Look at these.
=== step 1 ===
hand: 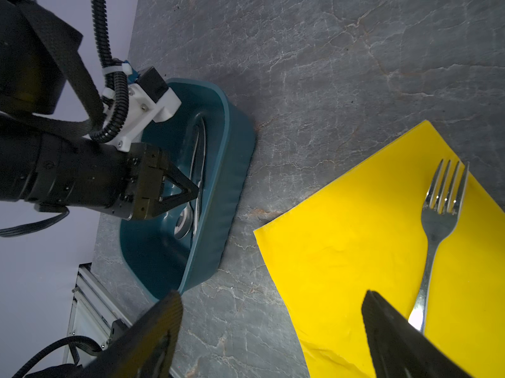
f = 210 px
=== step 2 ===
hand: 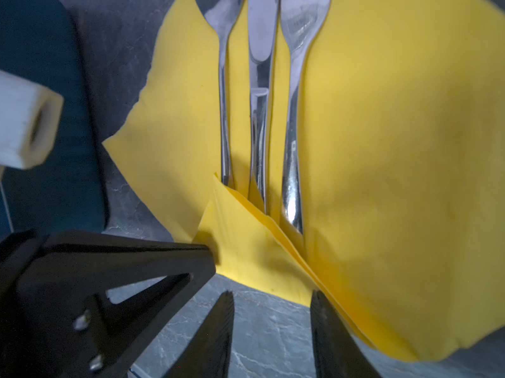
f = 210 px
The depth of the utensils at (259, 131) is 4.3 in.
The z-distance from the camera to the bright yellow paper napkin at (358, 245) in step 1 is 7.5 in.
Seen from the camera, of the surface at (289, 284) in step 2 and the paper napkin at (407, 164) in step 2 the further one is the surface at (289, 284) in step 2.
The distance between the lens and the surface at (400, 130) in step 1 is 7.0 in.
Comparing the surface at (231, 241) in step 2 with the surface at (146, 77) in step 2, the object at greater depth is the surface at (146, 77) in step 2.
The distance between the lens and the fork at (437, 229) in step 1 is 6.1 in.
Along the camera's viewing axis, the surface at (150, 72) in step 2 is 6.1 in out.
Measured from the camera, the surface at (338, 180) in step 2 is 3.6 in away.
